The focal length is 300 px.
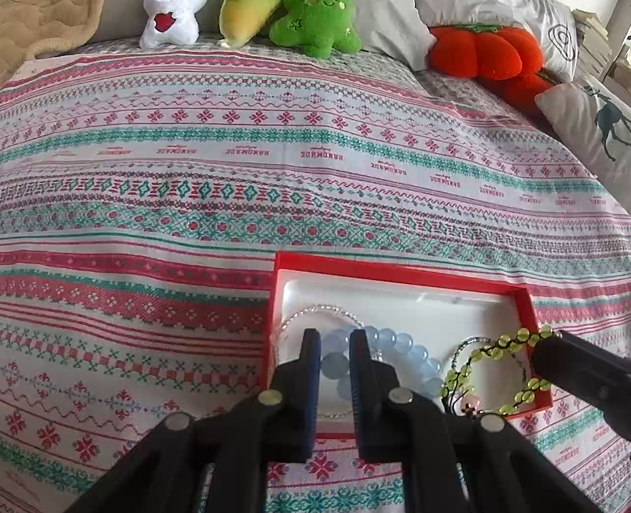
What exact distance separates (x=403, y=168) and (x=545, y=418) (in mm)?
283

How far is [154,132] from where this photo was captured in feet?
0.85

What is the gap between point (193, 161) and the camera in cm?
24.2

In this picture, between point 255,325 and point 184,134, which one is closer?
point 255,325

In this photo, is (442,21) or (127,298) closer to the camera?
(127,298)

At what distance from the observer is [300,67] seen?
1.081 feet

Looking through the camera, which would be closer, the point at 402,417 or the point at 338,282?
the point at 402,417

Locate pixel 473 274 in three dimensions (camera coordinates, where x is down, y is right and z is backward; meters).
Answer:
(0.015, 0.138, -0.238)

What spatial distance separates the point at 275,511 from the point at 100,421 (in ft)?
0.37

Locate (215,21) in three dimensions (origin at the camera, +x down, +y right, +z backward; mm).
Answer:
(-407, -180, -385)

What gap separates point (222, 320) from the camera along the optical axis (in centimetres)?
18.6

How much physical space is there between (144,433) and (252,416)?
0.12 m

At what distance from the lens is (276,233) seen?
0.21 metres

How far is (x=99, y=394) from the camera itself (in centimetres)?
12.9

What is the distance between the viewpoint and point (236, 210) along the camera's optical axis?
215 mm

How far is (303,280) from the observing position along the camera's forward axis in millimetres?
166

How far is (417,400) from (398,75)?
1.898ft

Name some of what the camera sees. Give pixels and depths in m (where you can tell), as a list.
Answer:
- pale blue bead bracelet (395,342)
- red tray (394,270): 0.169 m
- clear bead bracelet (319,310)
- orange pumpkin cushion (487,51): 0.489 m
